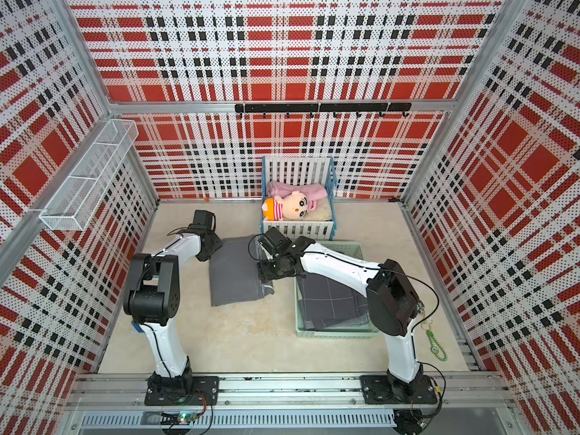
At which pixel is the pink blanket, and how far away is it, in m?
(274, 189), 1.083 m
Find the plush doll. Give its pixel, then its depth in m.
(294, 205), 1.013 m
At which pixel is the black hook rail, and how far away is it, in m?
(382, 108), 0.910 m
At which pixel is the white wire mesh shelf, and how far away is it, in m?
(72, 206), 0.699 m
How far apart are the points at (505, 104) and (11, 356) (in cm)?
139.6
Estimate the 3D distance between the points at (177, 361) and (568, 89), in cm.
109.1
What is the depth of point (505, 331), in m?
0.76
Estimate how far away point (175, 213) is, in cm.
121.1
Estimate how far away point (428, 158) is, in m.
1.07
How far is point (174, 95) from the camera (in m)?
0.90
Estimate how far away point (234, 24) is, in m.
0.75
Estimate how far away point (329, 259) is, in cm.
59.7
